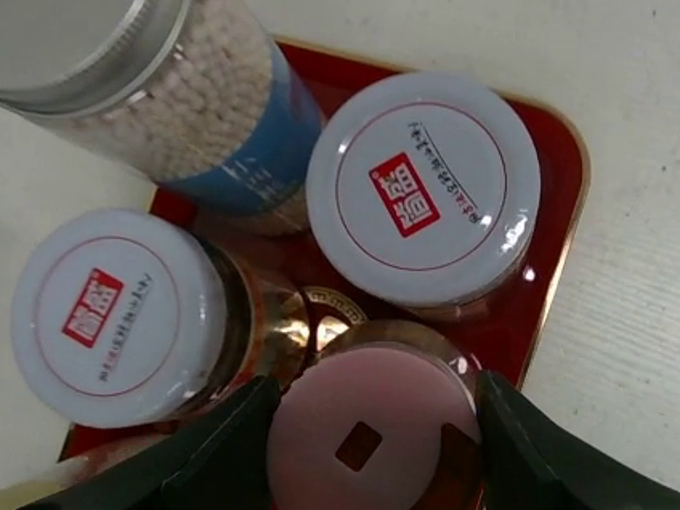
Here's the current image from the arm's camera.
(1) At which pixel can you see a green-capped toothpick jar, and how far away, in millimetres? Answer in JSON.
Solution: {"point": null, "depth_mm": null}
(2) Tell me how far into the scene the blue label sits, measured from the camera. [millimetres] Answer in JSON.
Solution: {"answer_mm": 192}
